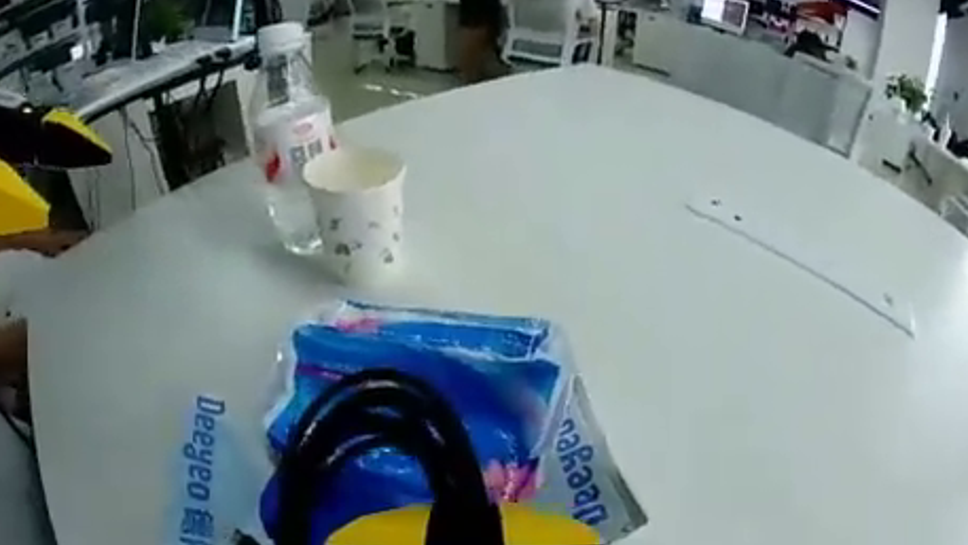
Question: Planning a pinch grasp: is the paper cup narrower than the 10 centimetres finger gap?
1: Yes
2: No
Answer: 1

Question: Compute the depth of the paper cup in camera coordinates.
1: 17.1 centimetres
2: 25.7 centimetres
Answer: 2

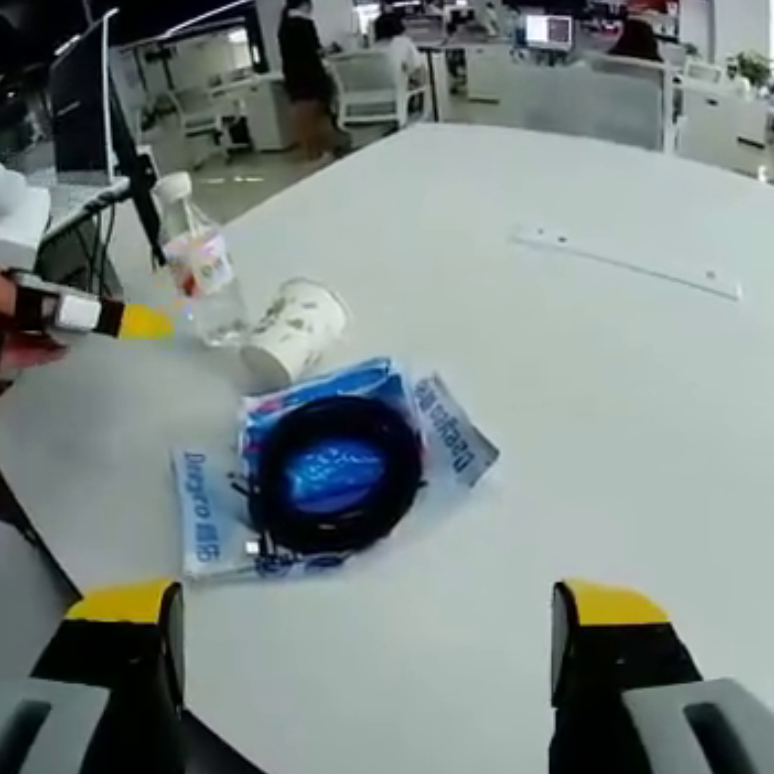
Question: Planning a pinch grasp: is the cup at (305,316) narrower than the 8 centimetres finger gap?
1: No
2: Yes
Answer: 2

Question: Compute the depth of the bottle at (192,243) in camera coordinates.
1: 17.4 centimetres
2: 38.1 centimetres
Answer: 2

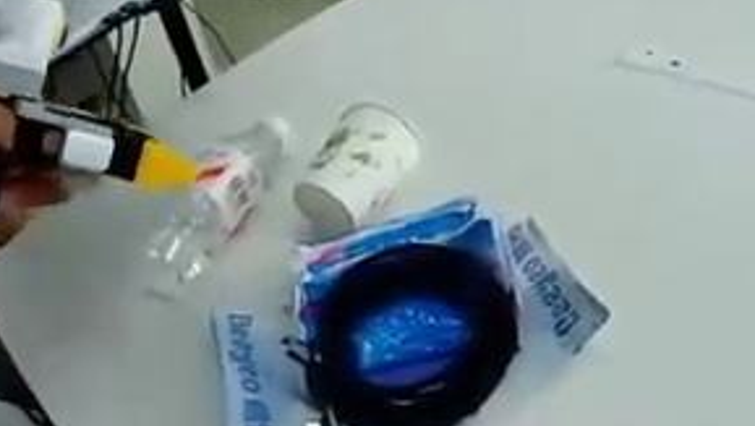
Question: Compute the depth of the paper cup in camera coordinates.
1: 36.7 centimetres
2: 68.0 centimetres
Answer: 1

